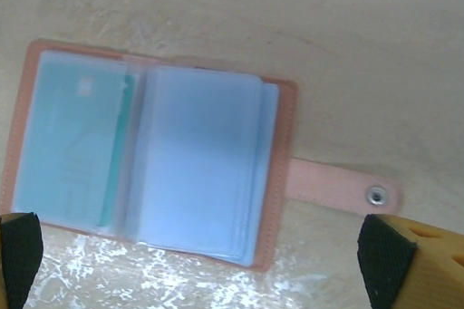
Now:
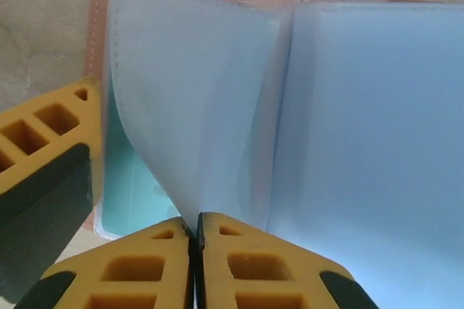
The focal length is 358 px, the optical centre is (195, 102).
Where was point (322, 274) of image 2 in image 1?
on the gripper
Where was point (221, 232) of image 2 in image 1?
on the gripper
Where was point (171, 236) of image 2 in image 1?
on the gripper
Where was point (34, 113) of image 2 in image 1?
moved
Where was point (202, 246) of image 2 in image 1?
on the gripper
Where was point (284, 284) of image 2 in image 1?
on the gripper
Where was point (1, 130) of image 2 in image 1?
moved
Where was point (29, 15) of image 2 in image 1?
out of view
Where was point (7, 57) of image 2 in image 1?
out of view
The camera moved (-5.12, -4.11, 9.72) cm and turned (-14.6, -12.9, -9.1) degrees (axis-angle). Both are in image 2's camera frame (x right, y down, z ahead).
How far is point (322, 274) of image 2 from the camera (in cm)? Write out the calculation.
In image 1: it moves with the camera, so can't triangulate
Depth by eye ~ 6.2 cm
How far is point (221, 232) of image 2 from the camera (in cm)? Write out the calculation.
In image 1: it moves with the camera, so can't triangulate
Depth by eye ~ 8.1 cm
